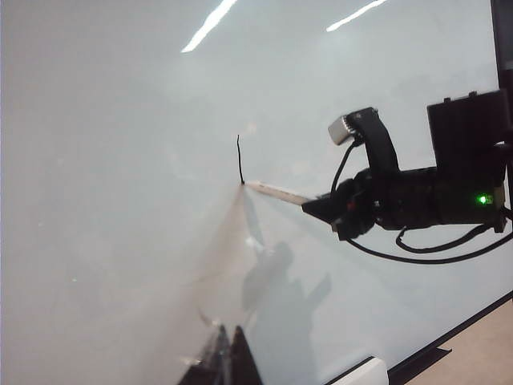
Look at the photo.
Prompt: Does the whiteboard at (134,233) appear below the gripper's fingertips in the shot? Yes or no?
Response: No

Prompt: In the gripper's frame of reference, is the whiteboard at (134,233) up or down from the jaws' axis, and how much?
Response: Down 18.3 centimetres

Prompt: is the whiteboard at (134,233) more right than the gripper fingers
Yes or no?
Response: No

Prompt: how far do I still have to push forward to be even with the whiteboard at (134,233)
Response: Roughly 30.6 centimetres

